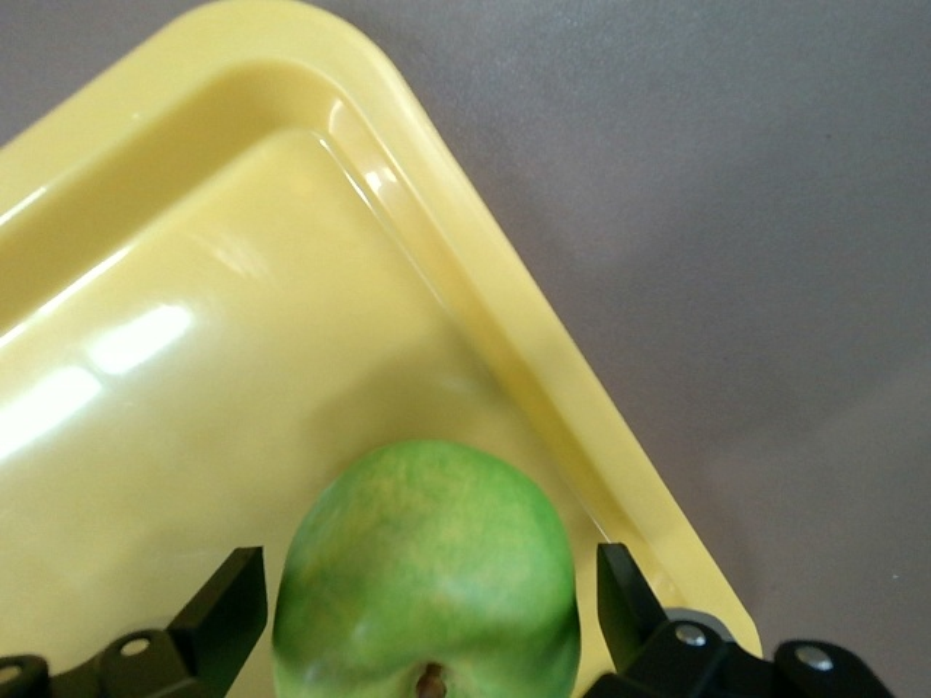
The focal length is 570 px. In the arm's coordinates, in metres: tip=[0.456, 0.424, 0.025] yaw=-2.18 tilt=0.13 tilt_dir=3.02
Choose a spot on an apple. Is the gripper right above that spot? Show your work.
Apple: at (425, 575)
Going straight down, the gripper lands at: (431, 556)
Gap right in the image ≈ -0.001 m
Gap up in the image ≈ 0.021 m (measured in the arm's xy plane; from this camera angle, the point appears below the landing spot)
Image right, in the arm's axes = (cos(yaw), sin(yaw)) = (cos(-2.18), sin(-2.18)) = (-0.572, -0.820)
Image up, in the arm's axes = (-sin(yaw), cos(yaw)) = (0.820, -0.572)
Move = gap right × image right + gap up × image up = -0.001 × (-0.572, -0.820) + 0.021 × (0.820, -0.572) = (0.018, -0.011) m
Goal = tip + move = (0.456, 0.424) + (0.018, -0.011) = (0.474, 0.413) m
Distance to move = √(0.018² + (-0.011)²) = 0.021 m
Lined up (within 0.02 m)? 0.021 ≥ 0.02, so no
